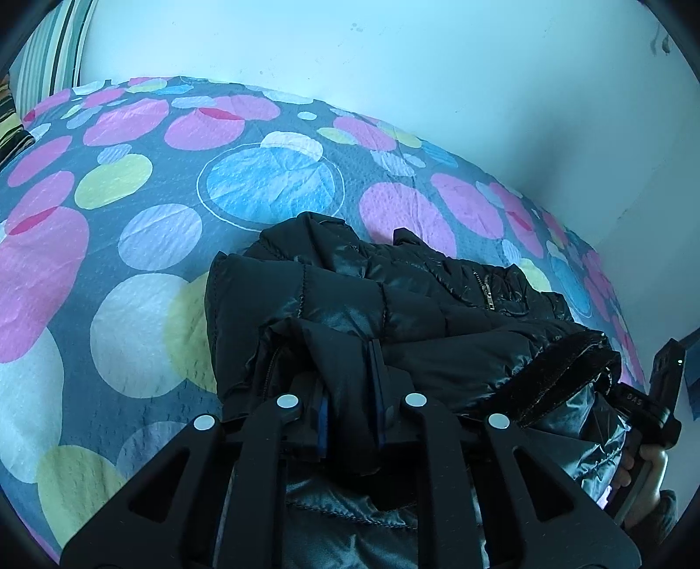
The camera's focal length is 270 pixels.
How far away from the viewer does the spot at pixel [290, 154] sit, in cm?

31.2 centimetres

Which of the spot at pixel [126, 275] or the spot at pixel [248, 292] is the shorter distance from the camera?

The spot at pixel [248, 292]

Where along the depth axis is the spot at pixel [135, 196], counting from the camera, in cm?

19.1 centimetres

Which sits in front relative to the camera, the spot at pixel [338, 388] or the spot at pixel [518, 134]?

The spot at pixel [338, 388]

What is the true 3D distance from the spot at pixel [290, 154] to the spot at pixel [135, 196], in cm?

19.6 centimetres

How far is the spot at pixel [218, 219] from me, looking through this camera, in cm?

21.3 centimetres

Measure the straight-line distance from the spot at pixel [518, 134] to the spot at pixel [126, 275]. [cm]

77.8 centimetres

